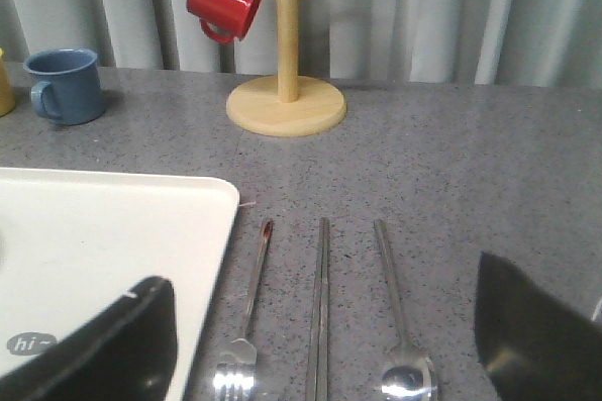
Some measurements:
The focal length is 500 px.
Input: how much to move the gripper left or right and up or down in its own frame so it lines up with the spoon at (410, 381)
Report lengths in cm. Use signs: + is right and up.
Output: (+5.4, -16.5)
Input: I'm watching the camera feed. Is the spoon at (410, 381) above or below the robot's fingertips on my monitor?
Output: below
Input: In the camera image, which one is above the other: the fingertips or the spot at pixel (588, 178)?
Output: the spot at pixel (588, 178)
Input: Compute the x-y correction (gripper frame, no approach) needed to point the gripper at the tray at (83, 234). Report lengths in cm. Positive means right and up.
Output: (-20.2, -12.5)
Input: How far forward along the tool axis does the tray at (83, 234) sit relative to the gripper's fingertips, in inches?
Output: 10.8
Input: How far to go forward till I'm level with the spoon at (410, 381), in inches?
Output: 6.1
